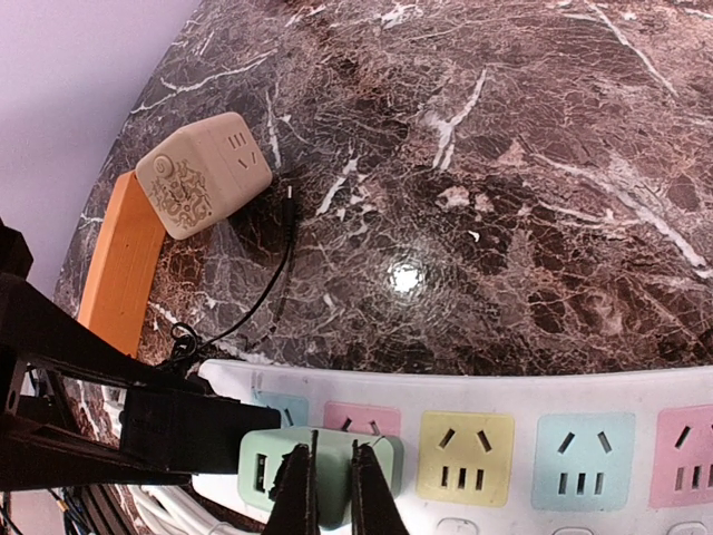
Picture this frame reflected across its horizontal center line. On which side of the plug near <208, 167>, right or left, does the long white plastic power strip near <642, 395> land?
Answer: Right.
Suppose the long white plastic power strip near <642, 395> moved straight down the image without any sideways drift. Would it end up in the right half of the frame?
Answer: Yes.
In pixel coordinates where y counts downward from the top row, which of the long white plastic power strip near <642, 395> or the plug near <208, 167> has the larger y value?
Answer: The long white plastic power strip.
